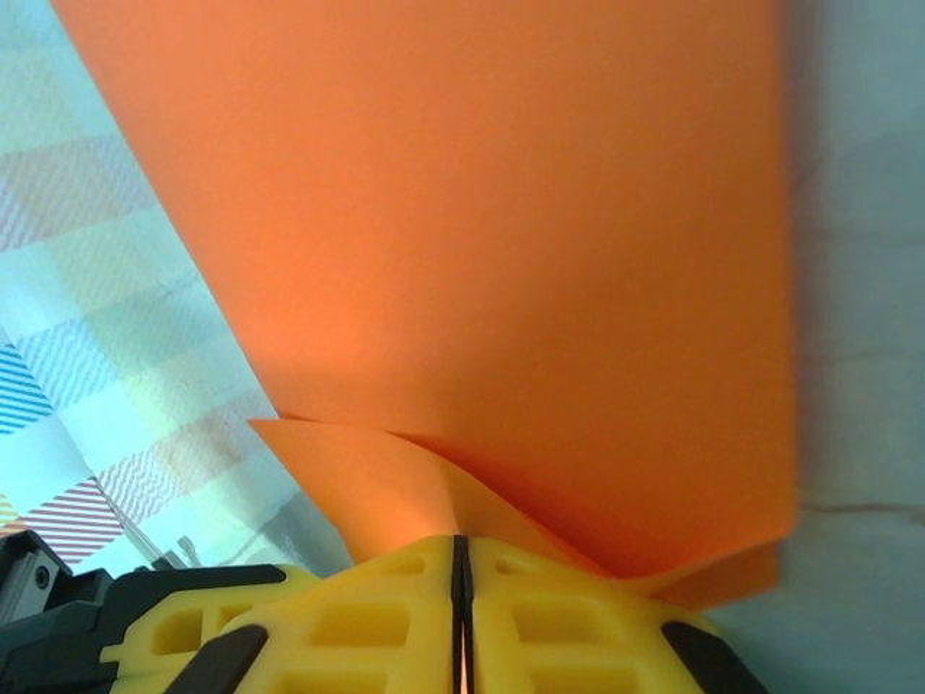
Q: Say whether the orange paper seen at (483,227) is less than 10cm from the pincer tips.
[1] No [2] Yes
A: 2
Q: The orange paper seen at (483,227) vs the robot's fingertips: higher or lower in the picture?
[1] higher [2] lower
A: 1
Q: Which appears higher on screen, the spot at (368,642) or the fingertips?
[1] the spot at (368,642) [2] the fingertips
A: 2
